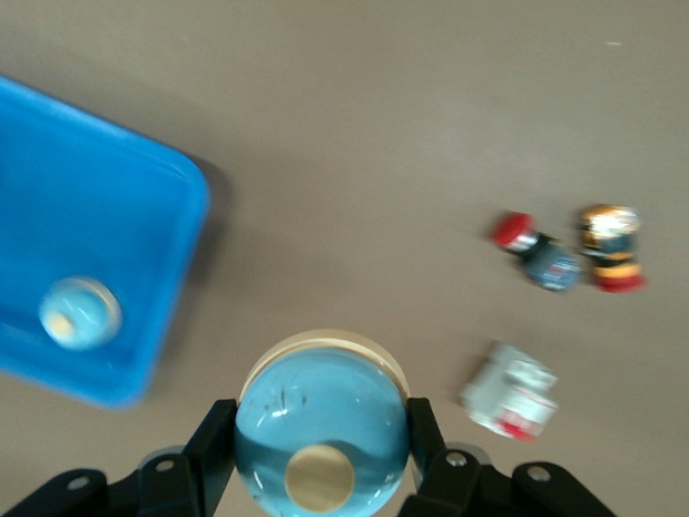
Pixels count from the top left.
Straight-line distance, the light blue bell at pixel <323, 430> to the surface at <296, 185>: 0.303 meters.
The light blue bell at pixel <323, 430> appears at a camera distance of 0.127 meters.
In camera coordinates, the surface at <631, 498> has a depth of 0.484 meters.
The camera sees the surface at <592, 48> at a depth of 0.371 meters.
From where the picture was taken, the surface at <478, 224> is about 0.410 meters away.
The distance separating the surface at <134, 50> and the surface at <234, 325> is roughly 0.268 meters.
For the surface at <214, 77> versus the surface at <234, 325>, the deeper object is the surface at <234, 325>.
